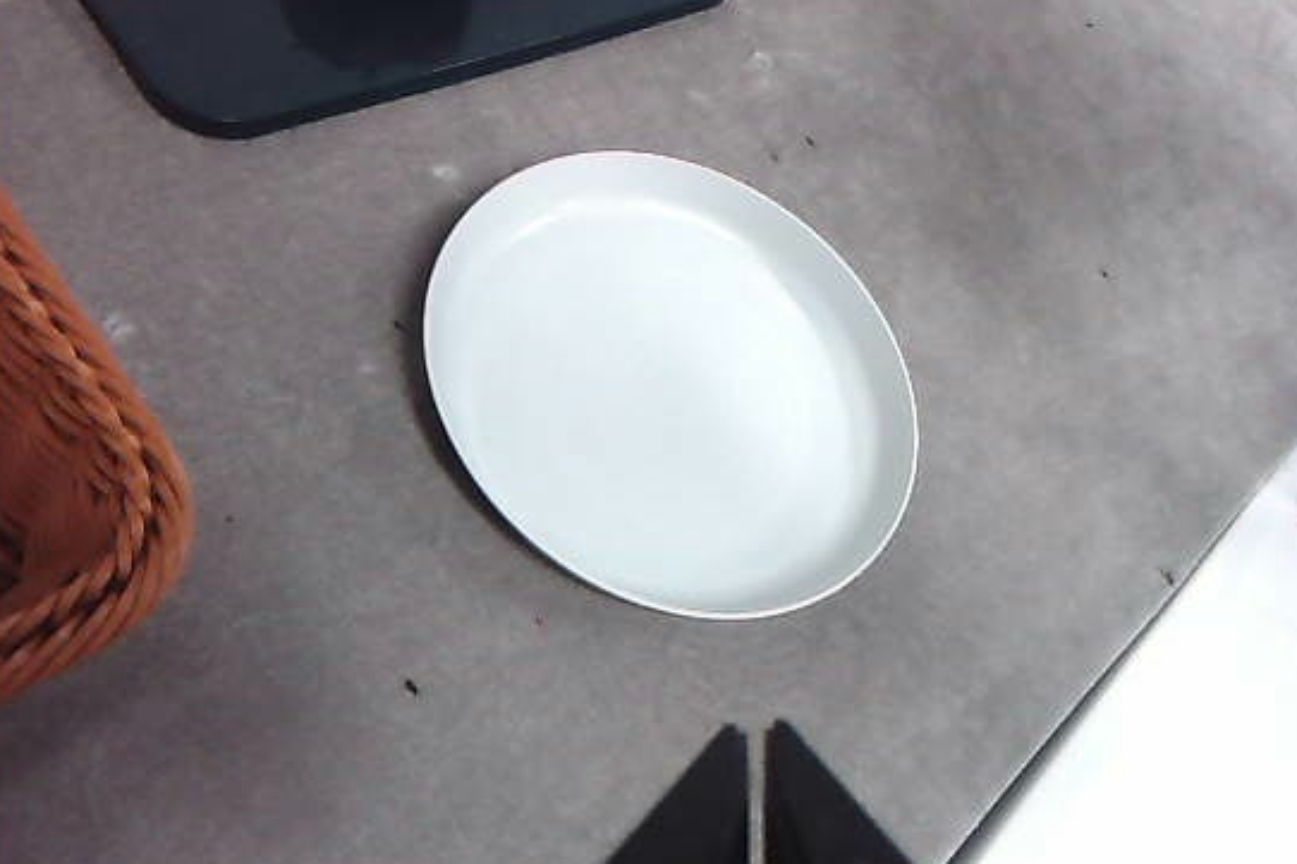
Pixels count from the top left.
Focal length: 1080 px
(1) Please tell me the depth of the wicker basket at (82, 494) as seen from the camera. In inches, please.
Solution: 10.0 in
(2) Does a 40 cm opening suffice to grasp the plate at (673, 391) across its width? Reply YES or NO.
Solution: YES
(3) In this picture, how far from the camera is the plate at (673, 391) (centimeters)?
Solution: 39.8 cm
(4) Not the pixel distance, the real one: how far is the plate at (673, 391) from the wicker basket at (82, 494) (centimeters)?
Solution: 19.5 cm
